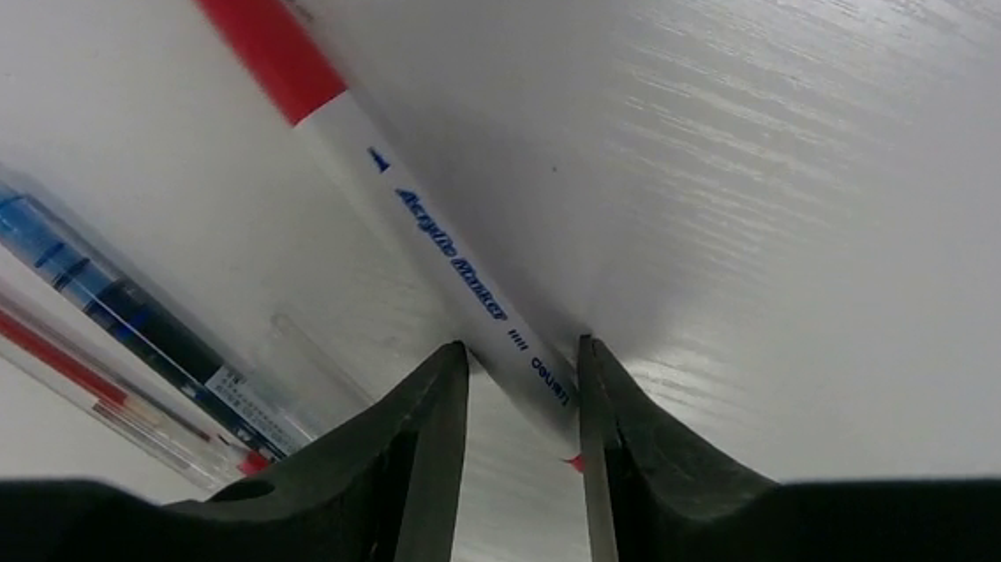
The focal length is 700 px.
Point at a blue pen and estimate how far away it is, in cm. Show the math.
Pixel: (16, 219)
Opposite edges: (115, 338), (151, 297)
Size in pixels = sqrt((151 - 115)**2 + (338 - 297)**2) = 55 px
Real size ~ 1.1 cm
Distance = focal length * real size / size in pixels = 700 * 1.1 / 55 = 14.0 cm
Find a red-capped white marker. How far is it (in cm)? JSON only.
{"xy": [238, 2], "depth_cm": 12.0}
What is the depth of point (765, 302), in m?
0.144
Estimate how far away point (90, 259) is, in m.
0.145
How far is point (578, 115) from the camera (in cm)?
13.1
